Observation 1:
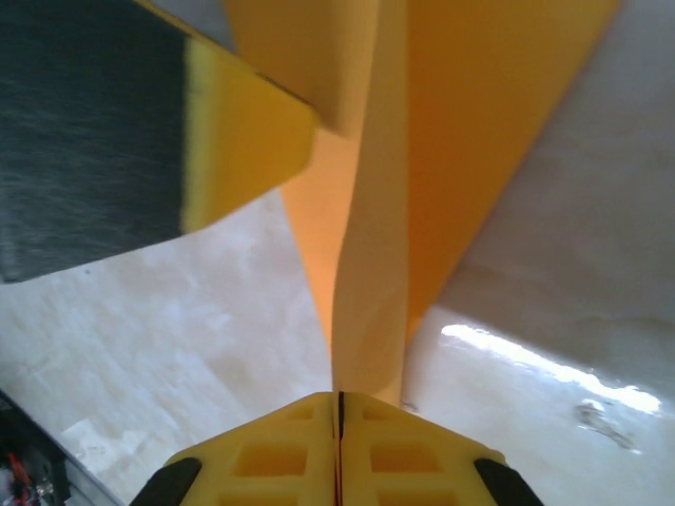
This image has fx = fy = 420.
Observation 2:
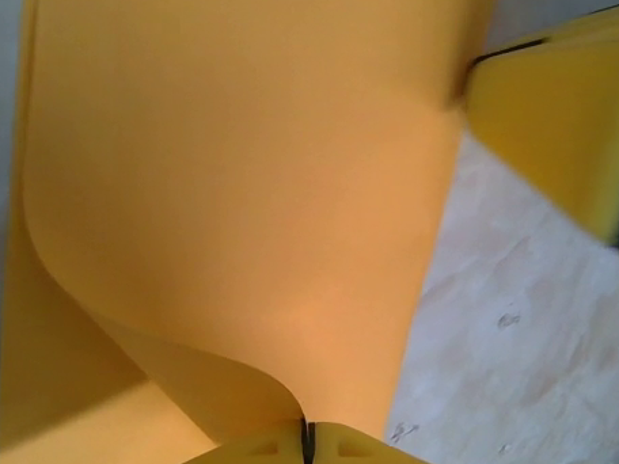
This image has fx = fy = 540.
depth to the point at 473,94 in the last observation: 11.5 cm
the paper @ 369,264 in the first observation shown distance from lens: 11.2 cm
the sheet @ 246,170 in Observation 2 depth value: 10.0 cm
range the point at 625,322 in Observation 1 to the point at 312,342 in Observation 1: 9.2 cm
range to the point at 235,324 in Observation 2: 11.0 cm
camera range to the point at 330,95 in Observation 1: 11.1 cm
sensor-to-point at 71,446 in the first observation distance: 31.1 cm
